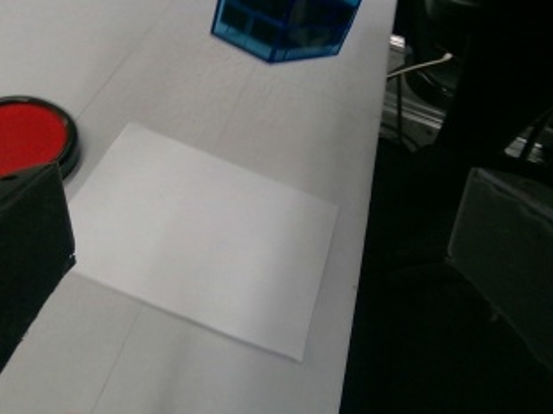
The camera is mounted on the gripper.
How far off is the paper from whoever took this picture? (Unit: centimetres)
22.2
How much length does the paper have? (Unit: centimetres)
14.7
